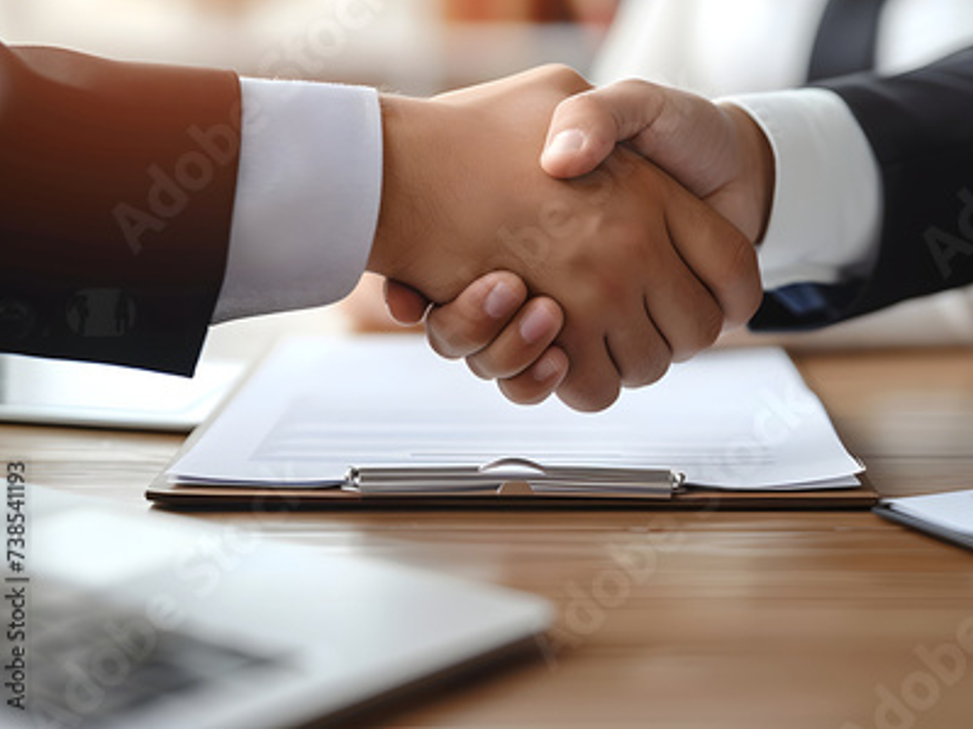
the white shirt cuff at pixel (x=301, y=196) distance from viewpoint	72.3 centimetres
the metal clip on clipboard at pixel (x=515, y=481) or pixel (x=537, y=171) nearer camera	the metal clip on clipboard at pixel (x=515, y=481)
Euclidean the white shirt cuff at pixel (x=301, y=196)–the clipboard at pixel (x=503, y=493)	15.1 centimetres
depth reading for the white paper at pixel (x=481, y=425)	70.9 centimetres
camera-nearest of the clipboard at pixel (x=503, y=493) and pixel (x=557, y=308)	the clipboard at pixel (x=503, y=493)
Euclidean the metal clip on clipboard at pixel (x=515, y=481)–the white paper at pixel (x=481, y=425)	7.2 centimetres
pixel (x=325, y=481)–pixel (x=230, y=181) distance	12.2 centimetres
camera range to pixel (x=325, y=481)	63.6 centimetres
